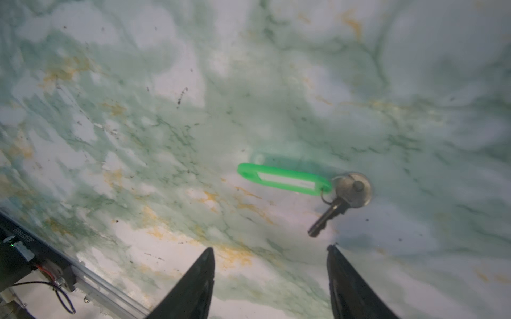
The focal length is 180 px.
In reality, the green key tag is 10 millimetres wide.
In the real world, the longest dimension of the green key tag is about 51 millimetres.
